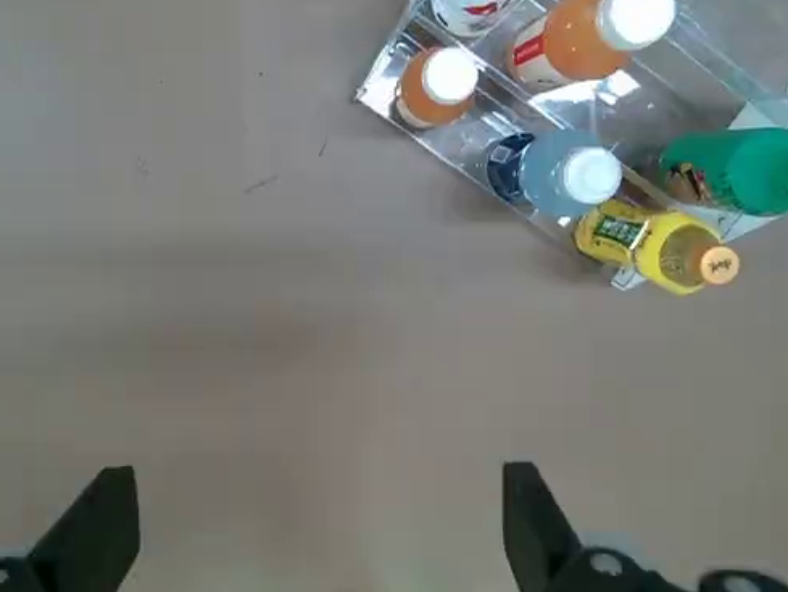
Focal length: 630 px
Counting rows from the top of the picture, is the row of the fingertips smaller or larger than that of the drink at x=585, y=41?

The row number is larger for the fingertips.

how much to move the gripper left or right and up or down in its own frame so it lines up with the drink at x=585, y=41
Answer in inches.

The in-plane displacement from the gripper axis to the drink at x=585, y=41 amounts to 5.9 inches to the right and 6.2 inches up.

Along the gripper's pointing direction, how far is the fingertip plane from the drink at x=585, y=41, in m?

0.256 metres.

